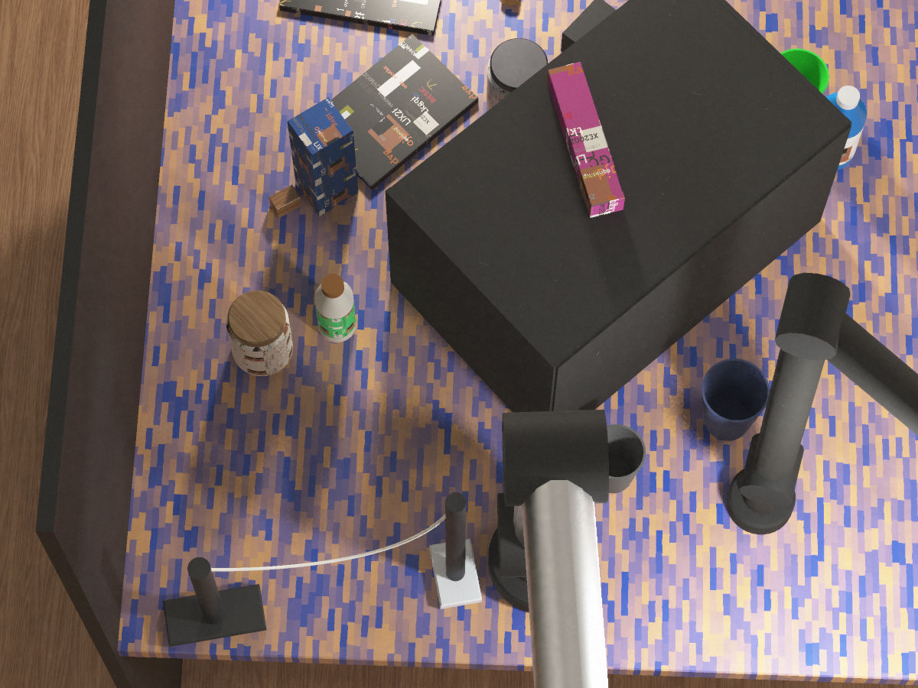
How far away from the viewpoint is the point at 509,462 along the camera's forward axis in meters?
2.84

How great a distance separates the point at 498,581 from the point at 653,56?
0.71 metres

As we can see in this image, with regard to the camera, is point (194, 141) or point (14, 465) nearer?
point (194, 141)

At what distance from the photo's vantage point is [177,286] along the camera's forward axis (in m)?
3.46

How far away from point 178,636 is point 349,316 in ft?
1.58

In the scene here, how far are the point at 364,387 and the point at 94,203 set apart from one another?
0.59 metres

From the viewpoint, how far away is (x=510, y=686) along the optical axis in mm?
3993

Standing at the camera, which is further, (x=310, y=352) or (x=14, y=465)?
(x=14, y=465)

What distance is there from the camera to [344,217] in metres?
3.50

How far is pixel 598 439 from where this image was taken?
2.85 meters

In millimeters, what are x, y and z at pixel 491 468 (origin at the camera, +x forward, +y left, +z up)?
(3367, -44, -167)

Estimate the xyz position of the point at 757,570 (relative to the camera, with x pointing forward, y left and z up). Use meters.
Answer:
(3.316, -0.394, -0.299)

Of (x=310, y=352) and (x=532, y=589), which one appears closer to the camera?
(x=532, y=589)

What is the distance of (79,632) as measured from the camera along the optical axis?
4.02m

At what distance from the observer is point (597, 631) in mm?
2824

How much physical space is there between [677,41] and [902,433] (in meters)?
0.61

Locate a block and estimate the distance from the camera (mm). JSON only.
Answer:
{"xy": [284, 201], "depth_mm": 3479}

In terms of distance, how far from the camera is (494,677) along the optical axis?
4.00 meters
